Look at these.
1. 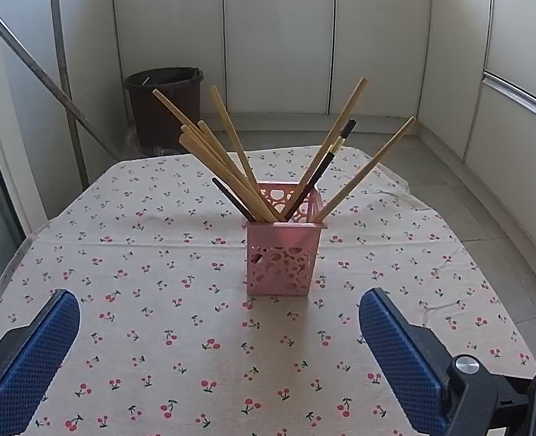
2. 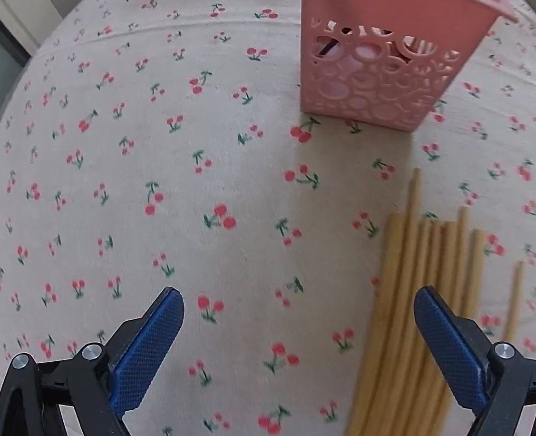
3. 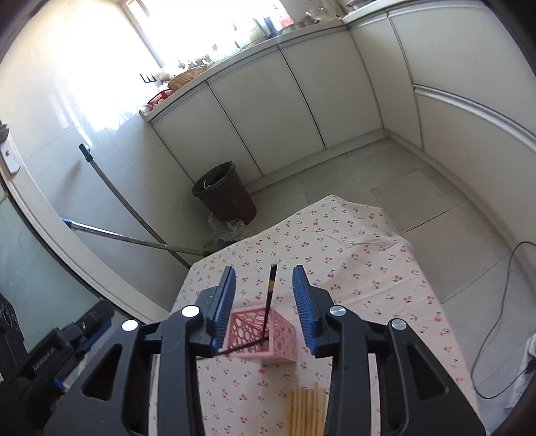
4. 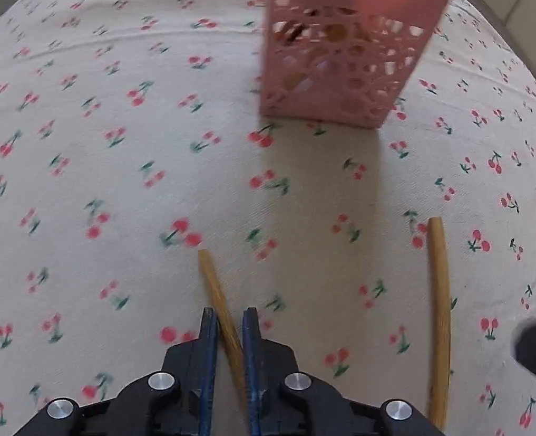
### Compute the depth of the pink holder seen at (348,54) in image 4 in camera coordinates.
It's roughly 12.3 cm from the lens.

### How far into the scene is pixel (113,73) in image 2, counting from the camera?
It's about 18.1 cm away.

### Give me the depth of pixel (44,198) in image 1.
About 66.9 cm from the camera.

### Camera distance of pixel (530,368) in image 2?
Depth: 4.8 cm.

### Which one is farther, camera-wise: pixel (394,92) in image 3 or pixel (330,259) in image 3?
Probably pixel (394,92) in image 3.

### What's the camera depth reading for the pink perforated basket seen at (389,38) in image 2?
The depth is 8.9 cm.

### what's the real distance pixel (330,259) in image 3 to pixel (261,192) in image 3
About 93.0 cm.

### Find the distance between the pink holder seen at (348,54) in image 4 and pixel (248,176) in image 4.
About 7.2 cm, straight-line.

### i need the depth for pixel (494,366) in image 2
Roughly 5.5 cm.

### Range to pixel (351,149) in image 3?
I'd say 112.0 cm.

